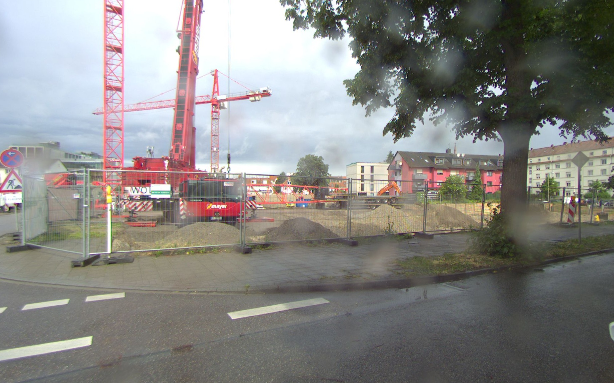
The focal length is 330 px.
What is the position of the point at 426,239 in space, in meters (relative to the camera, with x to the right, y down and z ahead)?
(4.11, 1.58, 11.22)

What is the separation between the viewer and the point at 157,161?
69.0 ft

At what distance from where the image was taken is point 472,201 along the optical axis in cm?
6966

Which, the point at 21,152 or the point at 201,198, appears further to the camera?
the point at 201,198

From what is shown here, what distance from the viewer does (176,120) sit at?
24.1 m

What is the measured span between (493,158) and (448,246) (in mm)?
2833

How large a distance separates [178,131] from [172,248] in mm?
17967

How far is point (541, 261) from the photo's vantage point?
8315 millimetres

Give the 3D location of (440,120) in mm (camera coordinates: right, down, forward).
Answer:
(4150, -2132, 10188)

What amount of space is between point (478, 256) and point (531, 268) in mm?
1406

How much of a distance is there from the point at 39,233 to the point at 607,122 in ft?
81.3

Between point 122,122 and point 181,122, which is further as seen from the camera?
point 122,122

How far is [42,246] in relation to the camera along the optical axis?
29.2ft

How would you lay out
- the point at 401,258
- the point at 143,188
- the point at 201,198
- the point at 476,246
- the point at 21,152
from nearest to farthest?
the point at 401,258 < the point at 476,246 < the point at 21,152 < the point at 201,198 < the point at 143,188

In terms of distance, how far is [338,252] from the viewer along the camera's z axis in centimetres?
842

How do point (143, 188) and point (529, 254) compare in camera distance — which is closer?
point (529, 254)

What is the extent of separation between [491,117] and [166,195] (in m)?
8.36

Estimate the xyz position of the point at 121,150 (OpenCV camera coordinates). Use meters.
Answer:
(-21.83, -4.64, 38.67)

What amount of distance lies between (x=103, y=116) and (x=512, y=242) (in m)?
42.2

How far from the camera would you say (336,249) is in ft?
29.6

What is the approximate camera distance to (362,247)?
31.3 ft

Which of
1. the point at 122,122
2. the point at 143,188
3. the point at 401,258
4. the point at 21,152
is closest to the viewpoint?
the point at 401,258

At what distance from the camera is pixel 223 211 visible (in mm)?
15845
